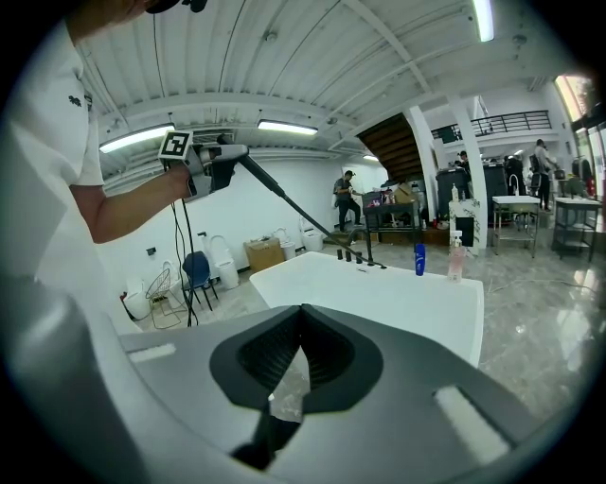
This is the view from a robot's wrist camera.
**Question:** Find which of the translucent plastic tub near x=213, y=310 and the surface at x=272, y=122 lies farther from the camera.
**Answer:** The camera can't see the translucent plastic tub from here.

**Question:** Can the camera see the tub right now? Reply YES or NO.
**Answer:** YES

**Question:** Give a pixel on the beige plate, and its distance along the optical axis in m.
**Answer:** I can't see the beige plate here.

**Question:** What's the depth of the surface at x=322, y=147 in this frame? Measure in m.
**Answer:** About 3.97 meters

